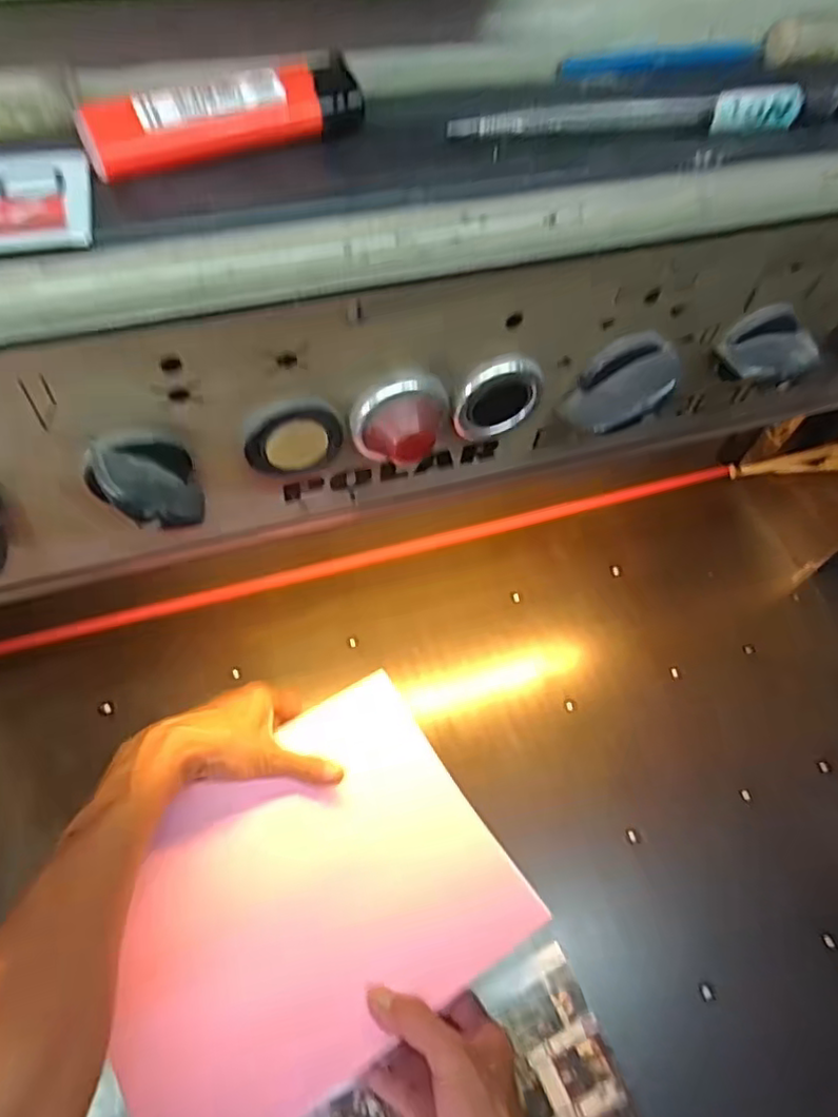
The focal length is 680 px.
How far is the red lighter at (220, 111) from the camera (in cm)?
19.1
